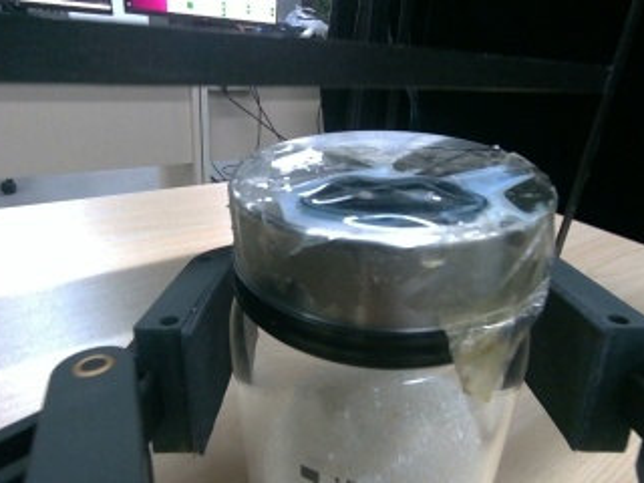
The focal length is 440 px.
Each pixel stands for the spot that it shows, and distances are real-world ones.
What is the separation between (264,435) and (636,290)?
0.525 meters

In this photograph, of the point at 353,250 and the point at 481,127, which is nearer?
the point at 353,250

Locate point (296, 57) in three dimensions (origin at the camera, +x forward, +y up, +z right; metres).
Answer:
(0.263, 0.111, -0.015)

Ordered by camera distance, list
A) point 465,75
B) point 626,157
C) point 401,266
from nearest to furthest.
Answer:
point 401,266, point 465,75, point 626,157

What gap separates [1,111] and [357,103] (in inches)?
41.82

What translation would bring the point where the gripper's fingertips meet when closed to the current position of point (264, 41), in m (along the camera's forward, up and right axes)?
(0.134, 0.120, -0.045)

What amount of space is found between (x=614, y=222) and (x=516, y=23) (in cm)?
57.4

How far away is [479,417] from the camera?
0.074m

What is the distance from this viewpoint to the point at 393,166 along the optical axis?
0.086 metres

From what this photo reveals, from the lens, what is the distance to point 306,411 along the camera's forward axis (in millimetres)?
73

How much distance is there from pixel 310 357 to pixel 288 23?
87.10 inches

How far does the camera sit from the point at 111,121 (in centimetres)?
144.3

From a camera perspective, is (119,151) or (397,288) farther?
(119,151)

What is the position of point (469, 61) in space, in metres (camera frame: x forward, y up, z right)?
(0.357, 0.149, 0.123)

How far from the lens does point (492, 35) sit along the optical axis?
1.188 meters

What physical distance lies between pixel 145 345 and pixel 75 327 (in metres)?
0.327

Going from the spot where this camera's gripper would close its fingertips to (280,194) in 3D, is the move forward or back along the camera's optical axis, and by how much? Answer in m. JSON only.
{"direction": "back", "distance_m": 0.039}

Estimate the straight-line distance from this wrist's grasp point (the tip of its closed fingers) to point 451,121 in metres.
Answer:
1.330

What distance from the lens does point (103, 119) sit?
1426 millimetres

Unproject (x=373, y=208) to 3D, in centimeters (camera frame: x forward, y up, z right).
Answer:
(6.8, 0.5, 0.8)

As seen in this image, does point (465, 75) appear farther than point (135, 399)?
Yes

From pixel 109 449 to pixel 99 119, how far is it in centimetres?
158.7

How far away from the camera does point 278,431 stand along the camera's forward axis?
79mm

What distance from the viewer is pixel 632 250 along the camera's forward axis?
575 millimetres

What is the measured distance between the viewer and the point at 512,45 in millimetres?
1149

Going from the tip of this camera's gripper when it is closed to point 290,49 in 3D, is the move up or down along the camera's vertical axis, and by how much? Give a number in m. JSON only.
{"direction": "up", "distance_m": 0.121}

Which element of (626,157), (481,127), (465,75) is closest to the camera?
(465,75)
